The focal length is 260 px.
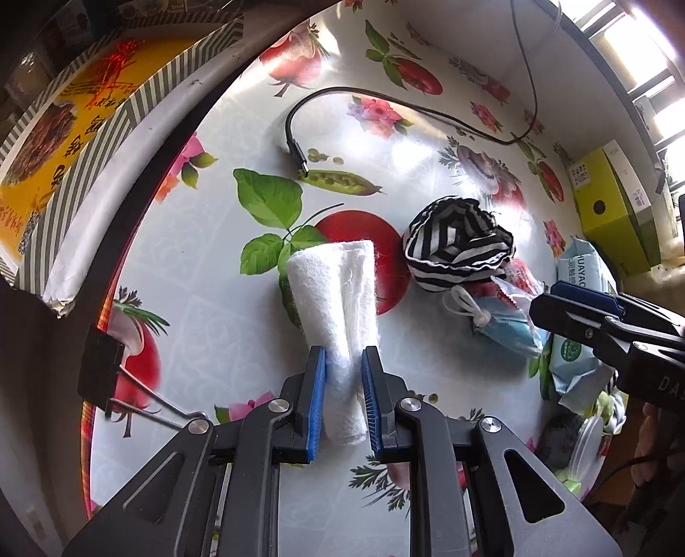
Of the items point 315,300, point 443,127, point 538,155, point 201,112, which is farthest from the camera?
point 538,155

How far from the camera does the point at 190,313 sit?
127 mm

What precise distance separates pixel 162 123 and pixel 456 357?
29.2 cm

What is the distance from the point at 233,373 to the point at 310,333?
0.050m

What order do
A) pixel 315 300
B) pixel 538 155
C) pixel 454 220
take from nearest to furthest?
1. pixel 315 300
2. pixel 454 220
3. pixel 538 155

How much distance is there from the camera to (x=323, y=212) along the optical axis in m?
0.159

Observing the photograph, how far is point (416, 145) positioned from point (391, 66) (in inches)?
4.90

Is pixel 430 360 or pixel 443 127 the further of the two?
pixel 443 127

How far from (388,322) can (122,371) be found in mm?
166

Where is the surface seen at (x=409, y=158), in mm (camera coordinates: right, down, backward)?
(55, -103, -187)

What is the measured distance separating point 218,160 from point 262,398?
0.478ft

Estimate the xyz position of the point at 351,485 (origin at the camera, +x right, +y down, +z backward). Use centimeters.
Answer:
(0.7, 12.5, -13.2)

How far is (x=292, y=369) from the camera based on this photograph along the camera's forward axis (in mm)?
138

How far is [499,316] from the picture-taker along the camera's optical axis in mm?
154

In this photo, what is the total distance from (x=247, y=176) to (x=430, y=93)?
22.9 centimetres

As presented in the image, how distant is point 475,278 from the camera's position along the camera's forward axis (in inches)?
5.85

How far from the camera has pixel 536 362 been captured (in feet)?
0.625

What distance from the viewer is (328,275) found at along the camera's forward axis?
0.128m

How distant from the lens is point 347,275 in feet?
0.429

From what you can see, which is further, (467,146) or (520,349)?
(467,146)

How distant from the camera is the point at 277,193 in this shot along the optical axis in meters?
0.152

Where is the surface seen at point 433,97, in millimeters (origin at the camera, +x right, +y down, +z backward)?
(102, -210, -221)

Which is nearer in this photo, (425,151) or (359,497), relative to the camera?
(359,497)
